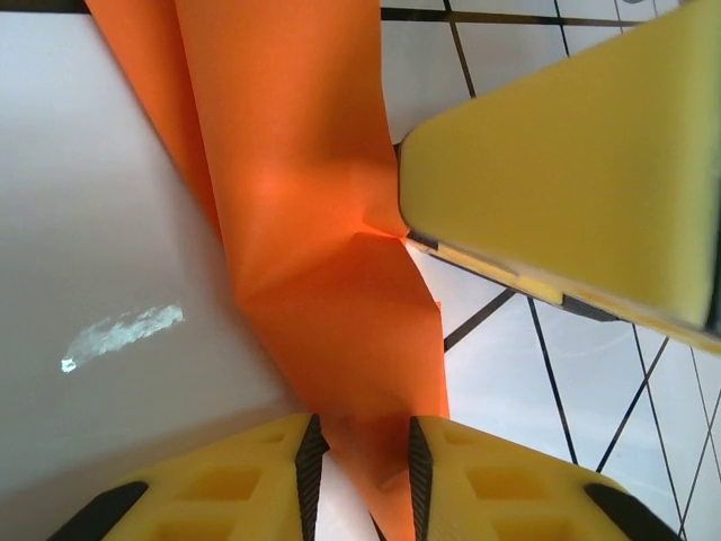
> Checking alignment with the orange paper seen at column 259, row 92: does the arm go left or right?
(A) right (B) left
(B) left
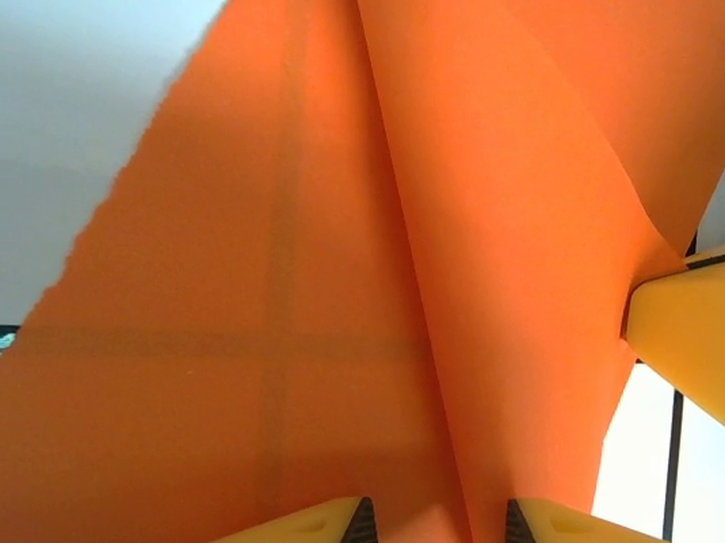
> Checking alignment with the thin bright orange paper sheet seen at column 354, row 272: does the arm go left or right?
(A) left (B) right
(A) left
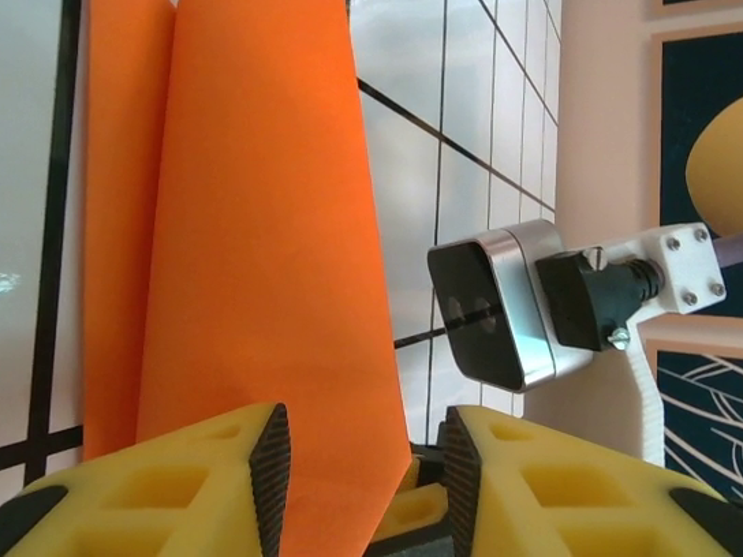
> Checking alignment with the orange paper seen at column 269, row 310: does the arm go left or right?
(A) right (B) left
(B) left
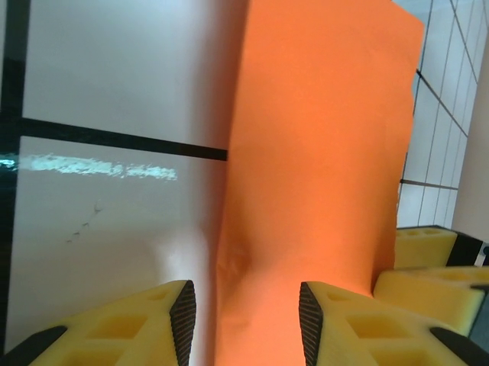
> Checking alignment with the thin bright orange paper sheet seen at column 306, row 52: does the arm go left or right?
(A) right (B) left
(A) right
